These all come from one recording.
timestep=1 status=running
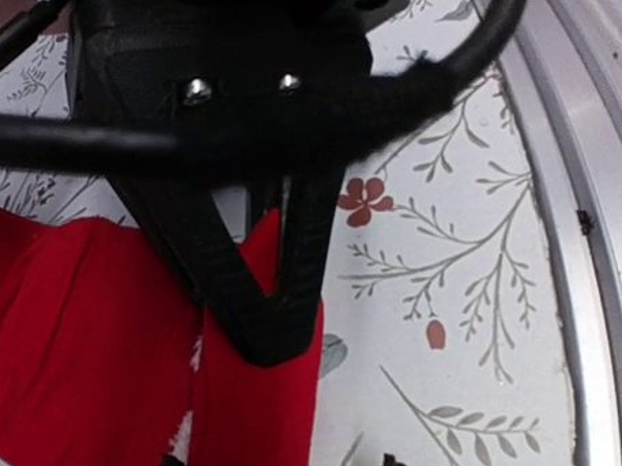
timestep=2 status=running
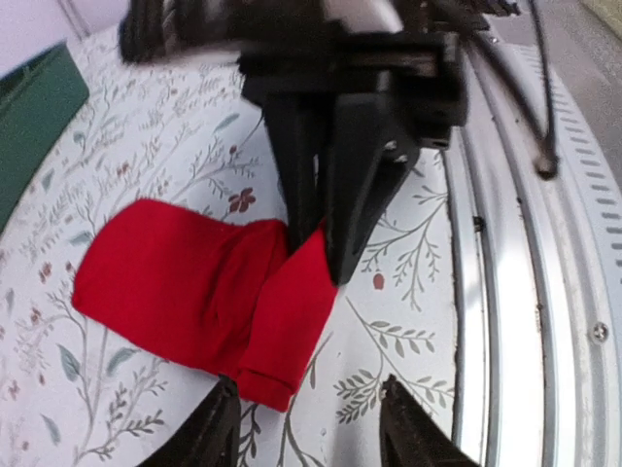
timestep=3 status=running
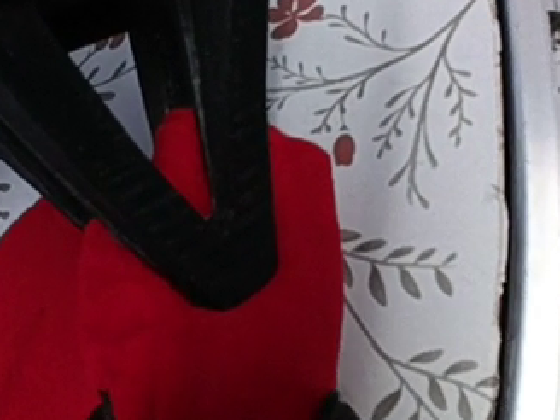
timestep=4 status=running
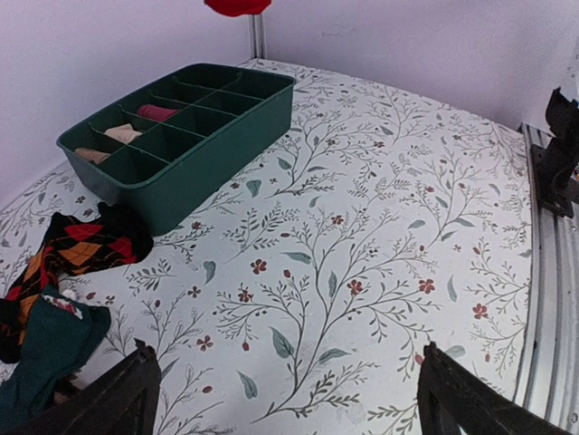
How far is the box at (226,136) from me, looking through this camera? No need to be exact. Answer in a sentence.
The distance between the lens and the box at (226,136) is 14 inches.
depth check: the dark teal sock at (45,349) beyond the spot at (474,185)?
no
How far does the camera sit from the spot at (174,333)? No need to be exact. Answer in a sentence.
The spot at (174,333) has a depth from the camera of 10 inches.
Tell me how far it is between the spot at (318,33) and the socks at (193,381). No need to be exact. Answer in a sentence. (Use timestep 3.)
The spot at (318,33) and the socks at (193,381) sit about 4 inches from each other.
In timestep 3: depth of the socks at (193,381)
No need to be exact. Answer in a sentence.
The depth of the socks at (193,381) is 4 inches.
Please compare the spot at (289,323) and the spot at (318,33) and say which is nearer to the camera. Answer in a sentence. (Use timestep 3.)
Measured from the camera, the closer of the spot at (289,323) and the spot at (318,33) is the spot at (289,323).
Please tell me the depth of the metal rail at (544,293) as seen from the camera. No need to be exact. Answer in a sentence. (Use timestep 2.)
Along the camera's viewing axis, the metal rail at (544,293) is 5 inches out.
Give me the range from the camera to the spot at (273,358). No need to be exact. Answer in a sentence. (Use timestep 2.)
Looking through the camera, the spot at (273,358) is about 4 inches away.
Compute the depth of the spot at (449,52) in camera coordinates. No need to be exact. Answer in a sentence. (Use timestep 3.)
Measured from the camera, the spot at (449,52) is 5 inches away.
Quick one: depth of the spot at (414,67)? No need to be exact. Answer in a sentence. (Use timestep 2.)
The depth of the spot at (414,67) is 4 inches.
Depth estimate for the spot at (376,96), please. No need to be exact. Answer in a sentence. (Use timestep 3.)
The picture puts the spot at (376,96) at a depth of 5 inches.
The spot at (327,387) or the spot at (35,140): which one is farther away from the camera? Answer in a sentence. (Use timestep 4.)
Comparing how far the spot at (327,387) and the spot at (35,140) are from the camera, the farther is the spot at (35,140).
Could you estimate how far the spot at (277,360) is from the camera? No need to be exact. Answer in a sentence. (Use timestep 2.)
The camera is separated from the spot at (277,360) by 4 inches.
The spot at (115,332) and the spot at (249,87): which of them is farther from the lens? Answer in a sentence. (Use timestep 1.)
When the spot at (115,332) and the spot at (249,87) are compared by camera distance, the farther is the spot at (115,332).
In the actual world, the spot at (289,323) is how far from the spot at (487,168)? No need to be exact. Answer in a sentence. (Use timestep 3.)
The Euclidean distance from the spot at (289,323) to the spot at (487,168) measures 2 inches.
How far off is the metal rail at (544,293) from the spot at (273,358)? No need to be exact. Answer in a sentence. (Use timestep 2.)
Going straight from the spot at (273,358) to the metal rail at (544,293) covers 5 inches.
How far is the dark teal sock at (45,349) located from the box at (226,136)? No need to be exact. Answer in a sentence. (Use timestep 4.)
A straight line from the dark teal sock at (45,349) to the box at (226,136) would be 12 inches long.
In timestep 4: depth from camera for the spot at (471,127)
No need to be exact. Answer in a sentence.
The z-distance from the camera to the spot at (471,127) is 20 inches.
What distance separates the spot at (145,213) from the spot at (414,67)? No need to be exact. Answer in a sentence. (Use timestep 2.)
The 3D distance between the spot at (145,213) and the spot at (414,67) comes to 7 inches.
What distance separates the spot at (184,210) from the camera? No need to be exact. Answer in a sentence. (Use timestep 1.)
From where the picture was taken, the spot at (184,210) is about 4 inches away.
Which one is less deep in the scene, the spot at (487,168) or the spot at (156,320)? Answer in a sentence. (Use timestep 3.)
Measured from the camera, the closer of the spot at (487,168) and the spot at (156,320) is the spot at (156,320).
